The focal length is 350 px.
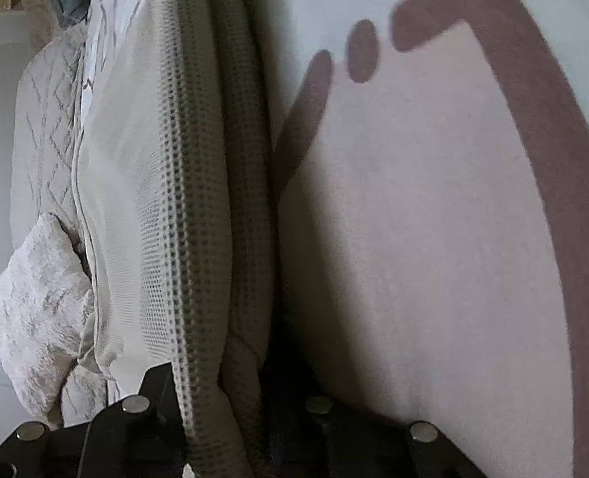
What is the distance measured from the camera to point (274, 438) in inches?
2.77

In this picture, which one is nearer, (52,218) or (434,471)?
(434,471)

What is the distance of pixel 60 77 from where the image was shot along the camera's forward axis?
703 mm

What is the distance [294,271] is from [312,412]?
0.132 ft

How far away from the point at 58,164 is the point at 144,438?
2.857 ft

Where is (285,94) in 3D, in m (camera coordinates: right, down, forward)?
(-0.001, -0.042, 0.095)

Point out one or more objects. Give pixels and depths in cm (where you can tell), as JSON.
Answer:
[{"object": "doubled waffle-knit garment", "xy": [187, 180], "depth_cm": 8.1}, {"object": "patterned sheet", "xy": [459, 231]}]

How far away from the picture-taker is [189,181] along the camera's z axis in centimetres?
8.1

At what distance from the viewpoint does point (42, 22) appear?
98.6 cm

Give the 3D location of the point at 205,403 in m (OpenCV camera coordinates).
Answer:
(-0.020, 0.040, 0.074)

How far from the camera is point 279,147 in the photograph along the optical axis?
0.325ft

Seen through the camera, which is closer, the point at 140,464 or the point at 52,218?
the point at 140,464

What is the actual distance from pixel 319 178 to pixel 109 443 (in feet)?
0.268

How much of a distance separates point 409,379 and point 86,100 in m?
0.768

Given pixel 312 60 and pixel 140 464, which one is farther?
pixel 312 60

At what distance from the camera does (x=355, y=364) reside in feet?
0.289

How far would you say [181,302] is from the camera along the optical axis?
7.8 cm

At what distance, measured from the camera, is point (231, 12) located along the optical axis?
9.8 centimetres
